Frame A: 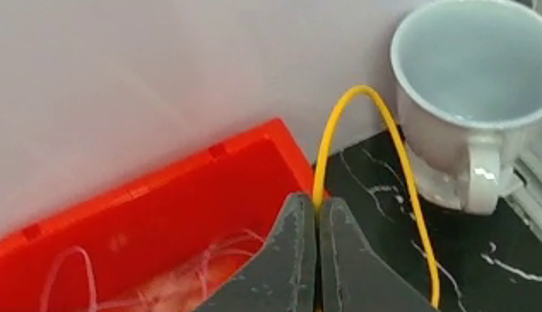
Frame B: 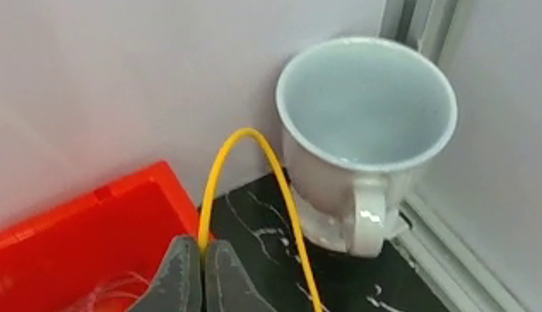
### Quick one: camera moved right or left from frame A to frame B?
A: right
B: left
A

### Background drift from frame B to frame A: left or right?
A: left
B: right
B

